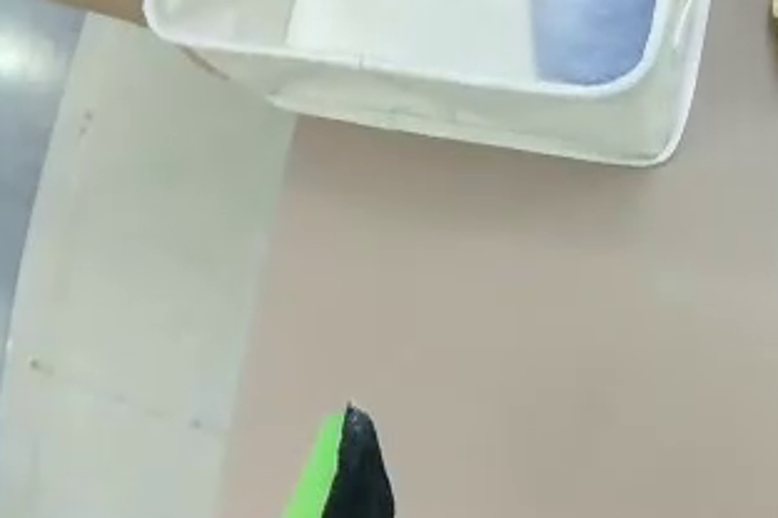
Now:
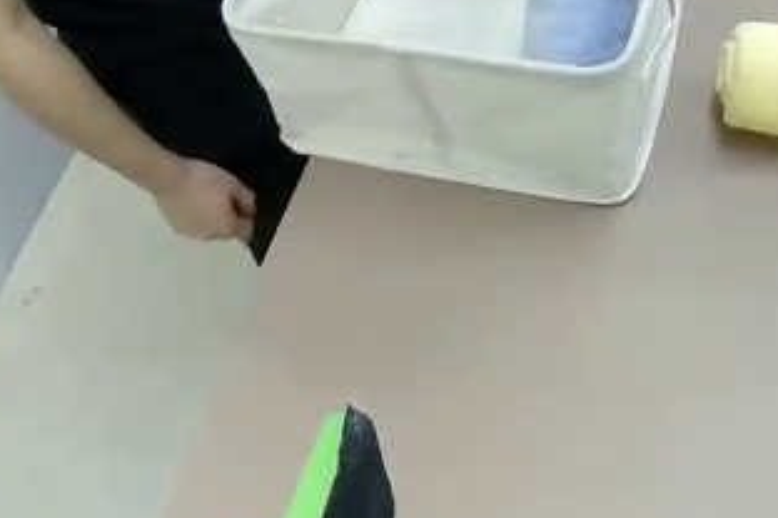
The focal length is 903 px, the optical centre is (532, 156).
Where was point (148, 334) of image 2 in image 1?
[206, 148]
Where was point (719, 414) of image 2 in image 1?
[774, 422]
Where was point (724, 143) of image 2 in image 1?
out of view
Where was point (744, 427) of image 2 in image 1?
out of view
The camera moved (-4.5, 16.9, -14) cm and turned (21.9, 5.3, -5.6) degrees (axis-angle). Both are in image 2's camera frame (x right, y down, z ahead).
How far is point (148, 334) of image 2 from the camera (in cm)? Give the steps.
Same point in image 1: (206, 148)
Lens distortion: too large to triangulate
Depth by eye ≈ 158.8 cm
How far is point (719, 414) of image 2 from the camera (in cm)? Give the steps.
Same point in image 1: (774, 422)
Lens distortion: too large to triangulate
Depth by eye ≈ 53.7 cm
